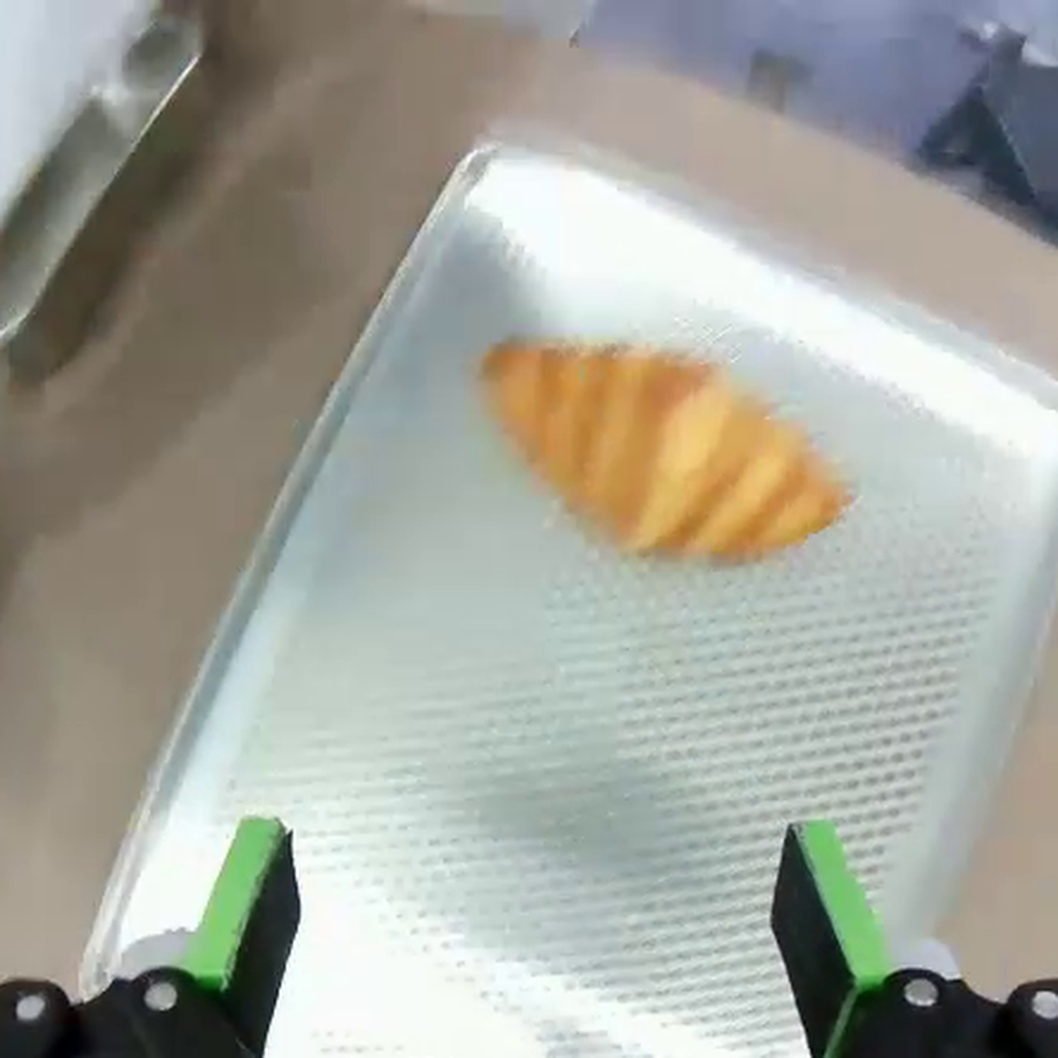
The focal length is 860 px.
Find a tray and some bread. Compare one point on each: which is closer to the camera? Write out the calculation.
Tray: at (537, 749), depth ≈ 32.9 cm
Bread: at (649, 442), depth ≈ 29.5 cm
Comparison: 29.5 < 32.9
Closer to the camera: bread
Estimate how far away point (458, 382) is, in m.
0.352
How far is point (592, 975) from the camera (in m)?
0.313
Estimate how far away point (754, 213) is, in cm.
35.9
